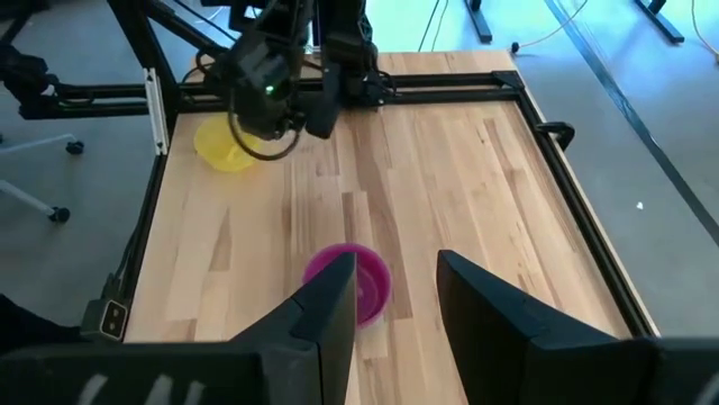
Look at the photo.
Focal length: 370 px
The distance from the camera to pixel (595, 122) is 2.19 metres.
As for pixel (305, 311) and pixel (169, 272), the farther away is pixel (169, 272).
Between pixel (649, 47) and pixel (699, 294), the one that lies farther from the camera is pixel (649, 47).
